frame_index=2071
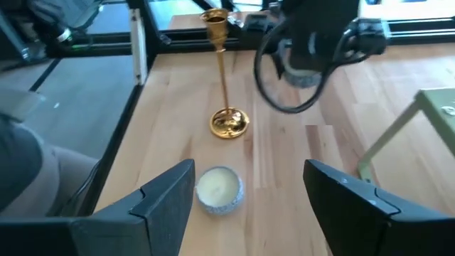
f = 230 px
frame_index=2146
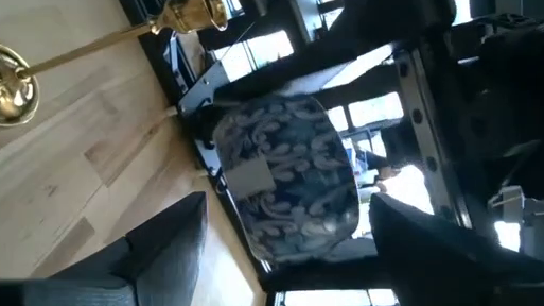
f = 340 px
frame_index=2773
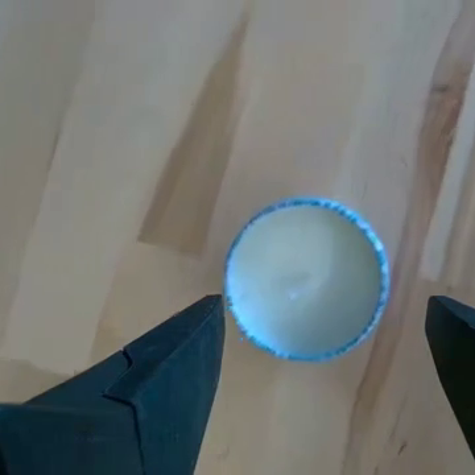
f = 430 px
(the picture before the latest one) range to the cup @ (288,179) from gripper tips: 12 millimetres
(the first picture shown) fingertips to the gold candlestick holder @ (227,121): 284 millimetres
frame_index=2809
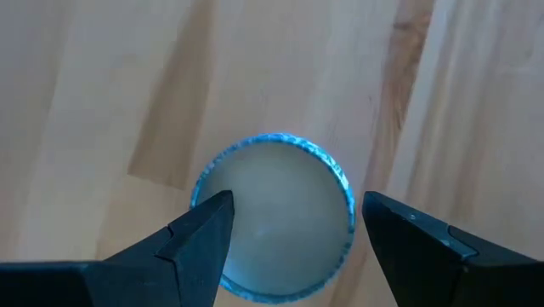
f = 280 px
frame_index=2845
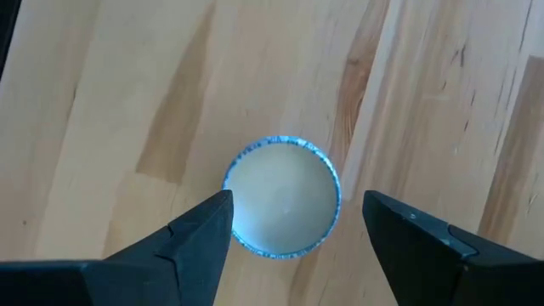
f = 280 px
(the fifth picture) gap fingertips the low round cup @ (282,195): 29 millimetres
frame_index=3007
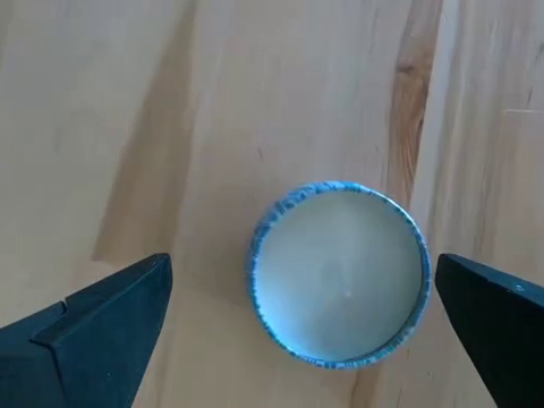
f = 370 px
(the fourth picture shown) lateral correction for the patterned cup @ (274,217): 12 millimetres to the left
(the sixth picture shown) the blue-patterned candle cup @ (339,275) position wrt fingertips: 10 millimetres to the right; 8 millimetres down; 9 millimetres forward
